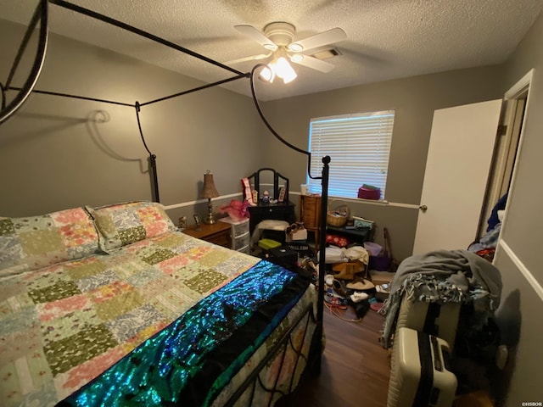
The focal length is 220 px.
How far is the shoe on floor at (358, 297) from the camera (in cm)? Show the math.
Endpoints: (350, 299), (367, 294)
Actual size ≈ 18.6 cm
Size in the image = √((367 − 350)² + (299 − 294)²) = 18 px
Distance = focal length × actual size ÷ size in the image = 220 × 18.6 ÷ 18 = 227.3 cm
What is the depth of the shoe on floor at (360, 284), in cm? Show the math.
Endpoints: (346, 285), (375, 286)
Actual size ≈ 32.2 cm
Size in the image = √((375 − 346)² + (286 − 285)²) = 29 px
Distance = focal length × actual size ÷ size in the image = 220 × 32.2 ÷ 29 = 244.3 cm
